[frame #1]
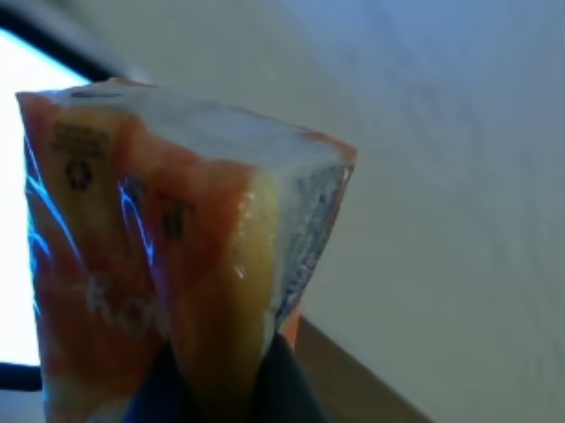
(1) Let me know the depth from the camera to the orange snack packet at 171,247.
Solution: About 78 millimetres
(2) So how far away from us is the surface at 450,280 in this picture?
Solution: About 371 millimetres
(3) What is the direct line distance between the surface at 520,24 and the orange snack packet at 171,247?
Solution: About 189 millimetres
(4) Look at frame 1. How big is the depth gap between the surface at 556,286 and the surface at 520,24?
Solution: About 170 millimetres
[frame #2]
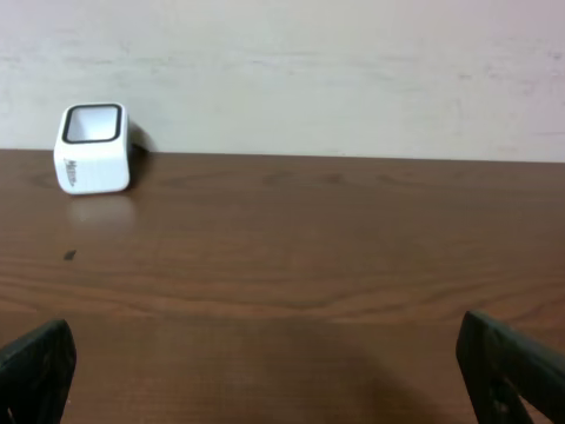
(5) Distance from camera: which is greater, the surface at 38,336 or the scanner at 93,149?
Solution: The scanner at 93,149
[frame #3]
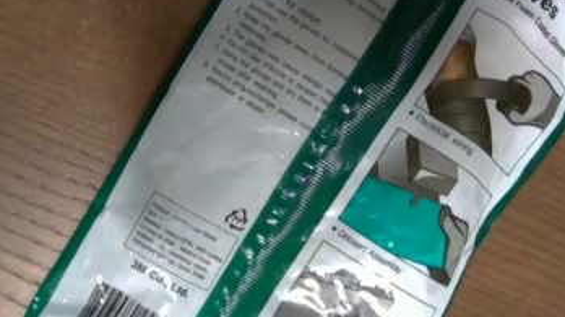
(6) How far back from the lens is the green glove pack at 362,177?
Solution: About 188 millimetres
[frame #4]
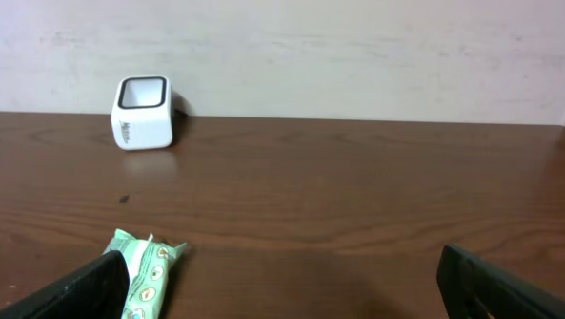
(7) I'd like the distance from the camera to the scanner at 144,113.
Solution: About 453 millimetres
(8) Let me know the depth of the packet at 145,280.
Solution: About 247 millimetres
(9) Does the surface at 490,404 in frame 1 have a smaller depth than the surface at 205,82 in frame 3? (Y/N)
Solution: N
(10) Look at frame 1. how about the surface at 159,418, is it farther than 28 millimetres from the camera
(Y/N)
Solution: Y
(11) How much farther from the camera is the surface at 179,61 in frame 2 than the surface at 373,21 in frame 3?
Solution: 331 millimetres
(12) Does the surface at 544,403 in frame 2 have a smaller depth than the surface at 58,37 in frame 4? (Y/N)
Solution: Y
